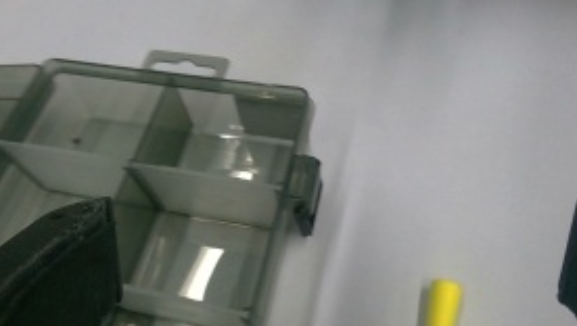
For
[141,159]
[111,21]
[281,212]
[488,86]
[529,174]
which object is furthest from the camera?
[111,21]

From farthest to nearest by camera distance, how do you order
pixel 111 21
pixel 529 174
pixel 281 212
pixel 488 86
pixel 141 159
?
pixel 111 21, pixel 488 86, pixel 529 174, pixel 141 159, pixel 281 212

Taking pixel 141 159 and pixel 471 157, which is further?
pixel 471 157

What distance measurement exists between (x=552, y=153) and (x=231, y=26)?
195 mm

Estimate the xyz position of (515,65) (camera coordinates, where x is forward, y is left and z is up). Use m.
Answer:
(0.250, -0.126, 0.054)

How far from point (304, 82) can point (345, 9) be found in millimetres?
64

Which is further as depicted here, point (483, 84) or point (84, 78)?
point (483, 84)

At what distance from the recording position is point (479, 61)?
25.4 centimetres

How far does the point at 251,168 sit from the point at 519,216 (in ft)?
0.420

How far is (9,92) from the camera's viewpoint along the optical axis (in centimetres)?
24.4

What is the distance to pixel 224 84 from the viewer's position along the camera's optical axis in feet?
0.682

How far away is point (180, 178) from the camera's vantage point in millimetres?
185

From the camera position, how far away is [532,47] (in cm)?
25.7

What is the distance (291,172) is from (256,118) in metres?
0.047

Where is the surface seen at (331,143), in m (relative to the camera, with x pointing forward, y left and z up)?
(0.234, -0.022, 0.010)

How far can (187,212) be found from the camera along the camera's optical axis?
21.3 cm

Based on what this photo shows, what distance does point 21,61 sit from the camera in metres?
0.285

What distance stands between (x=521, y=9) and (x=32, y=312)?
297 millimetres

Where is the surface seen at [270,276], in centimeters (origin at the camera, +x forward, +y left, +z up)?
(16.8, 0.7, -4.3)

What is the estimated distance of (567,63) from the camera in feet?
0.816

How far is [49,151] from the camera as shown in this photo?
194 millimetres

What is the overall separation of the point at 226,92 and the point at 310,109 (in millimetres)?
40

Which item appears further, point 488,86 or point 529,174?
point 488,86
